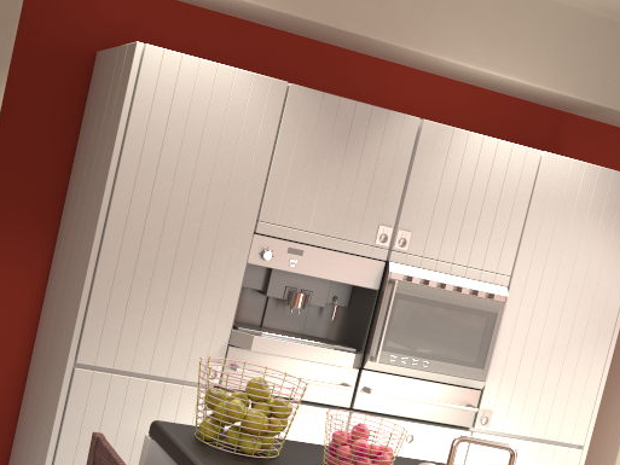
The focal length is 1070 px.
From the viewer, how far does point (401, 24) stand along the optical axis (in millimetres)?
4905

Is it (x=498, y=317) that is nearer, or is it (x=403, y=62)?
(x=498, y=317)

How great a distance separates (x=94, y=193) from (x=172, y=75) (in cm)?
57

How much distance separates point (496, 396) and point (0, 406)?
2.26 metres

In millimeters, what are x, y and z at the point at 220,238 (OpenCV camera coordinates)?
(-363, 25, 4344)

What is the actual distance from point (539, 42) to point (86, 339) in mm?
2563

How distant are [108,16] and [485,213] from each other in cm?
189

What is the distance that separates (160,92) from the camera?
13.7 ft

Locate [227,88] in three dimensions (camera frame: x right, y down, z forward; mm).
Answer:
(-329, -572, 4290)

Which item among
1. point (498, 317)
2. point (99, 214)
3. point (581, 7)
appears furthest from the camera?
point (581, 7)

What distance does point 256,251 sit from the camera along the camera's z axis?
4420 millimetres

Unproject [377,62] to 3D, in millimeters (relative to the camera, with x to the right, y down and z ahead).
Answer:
(324, -831, 5356)

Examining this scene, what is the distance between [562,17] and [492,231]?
113cm

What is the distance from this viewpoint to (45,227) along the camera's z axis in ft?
15.7

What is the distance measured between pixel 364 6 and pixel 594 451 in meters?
2.69

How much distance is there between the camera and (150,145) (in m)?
4.18

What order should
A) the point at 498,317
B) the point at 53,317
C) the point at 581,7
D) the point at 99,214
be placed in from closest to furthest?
the point at 99,214
the point at 53,317
the point at 498,317
the point at 581,7

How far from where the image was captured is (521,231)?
16.1 ft

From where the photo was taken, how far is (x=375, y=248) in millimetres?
4632

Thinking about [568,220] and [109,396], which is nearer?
[109,396]

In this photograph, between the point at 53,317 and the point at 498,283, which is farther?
the point at 498,283

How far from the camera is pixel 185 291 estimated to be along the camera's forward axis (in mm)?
4304

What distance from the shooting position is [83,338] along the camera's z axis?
416cm
